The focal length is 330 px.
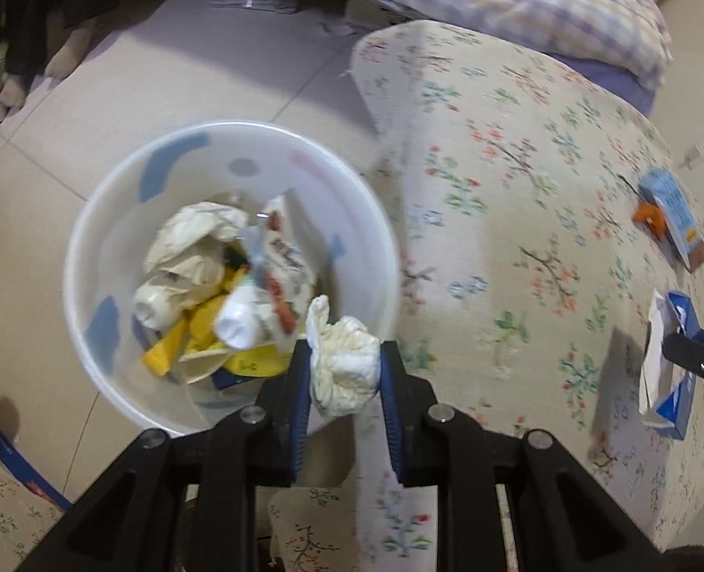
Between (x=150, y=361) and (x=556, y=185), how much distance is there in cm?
31.6

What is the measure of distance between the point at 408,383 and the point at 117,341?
0.552 feet

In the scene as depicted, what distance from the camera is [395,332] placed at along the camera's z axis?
0.560ft

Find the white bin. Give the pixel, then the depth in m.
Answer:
[90,232], 0.136 m

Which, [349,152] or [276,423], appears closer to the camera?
[276,423]

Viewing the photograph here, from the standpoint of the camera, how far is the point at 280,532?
244 millimetres

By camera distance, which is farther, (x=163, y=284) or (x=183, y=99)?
(x=183, y=99)

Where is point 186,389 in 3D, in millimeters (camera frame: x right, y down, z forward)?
(-120, 77, 213)

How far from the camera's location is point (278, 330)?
0.191m

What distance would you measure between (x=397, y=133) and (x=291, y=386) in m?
0.250

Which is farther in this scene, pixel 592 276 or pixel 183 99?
pixel 183 99

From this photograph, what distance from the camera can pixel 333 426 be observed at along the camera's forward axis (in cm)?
42.9

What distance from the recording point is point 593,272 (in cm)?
19.5

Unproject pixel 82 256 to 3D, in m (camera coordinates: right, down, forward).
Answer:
(-0.141, -0.014, 0.131)

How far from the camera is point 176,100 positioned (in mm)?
493

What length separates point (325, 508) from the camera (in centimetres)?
27.4

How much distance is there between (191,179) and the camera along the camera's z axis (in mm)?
200

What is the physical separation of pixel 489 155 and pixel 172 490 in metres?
0.243
